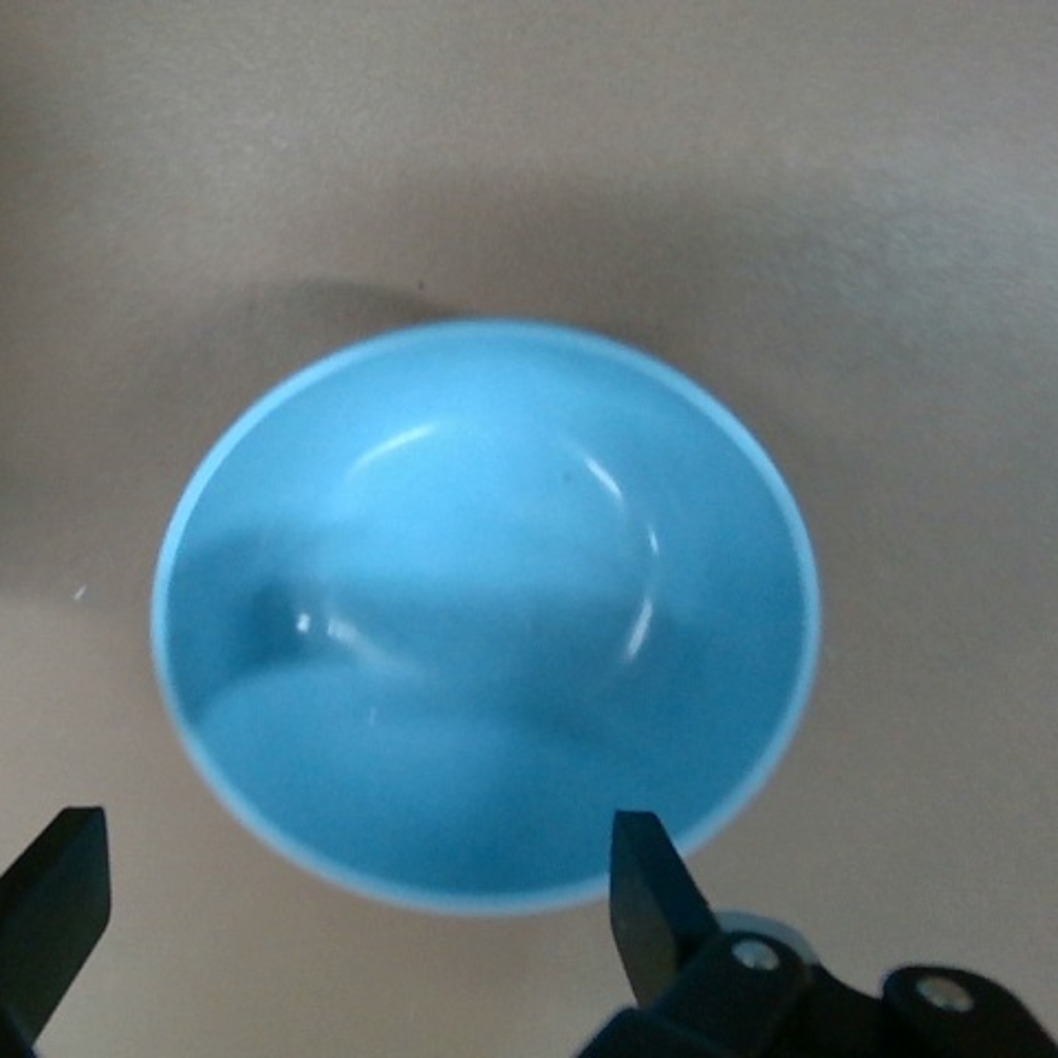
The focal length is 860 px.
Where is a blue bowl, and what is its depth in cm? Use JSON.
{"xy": [483, 616], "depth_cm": 21.2}
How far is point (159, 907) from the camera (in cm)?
25.8
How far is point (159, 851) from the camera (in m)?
0.250
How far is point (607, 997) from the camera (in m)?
0.265
